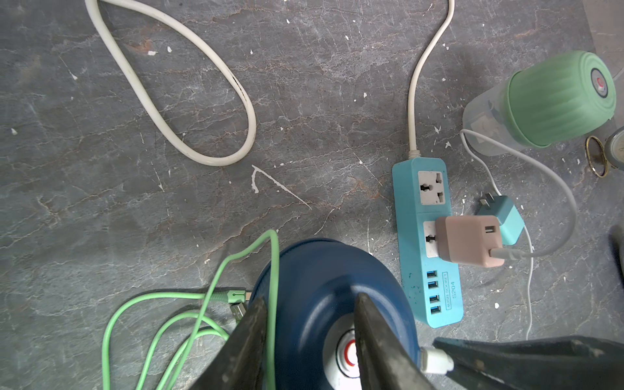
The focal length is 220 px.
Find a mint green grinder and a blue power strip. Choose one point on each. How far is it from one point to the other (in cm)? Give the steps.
Mint green grinder: at (553, 102), depth ≈ 21.8 cm
Blue power strip: at (432, 286), depth ≈ 21.6 cm
Difference across the image ≈ 21.1 cm
Depth difference = 21.8 - 21.6 = 0.2 cm
Total distance = √(difference across the image² + depth difference²) = √(21.1² + 0.2²) = 21.1 cm
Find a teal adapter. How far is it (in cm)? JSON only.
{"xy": [497, 206], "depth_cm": 27.5}
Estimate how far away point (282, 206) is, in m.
0.206
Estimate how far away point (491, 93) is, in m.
0.277
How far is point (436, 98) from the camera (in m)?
0.291
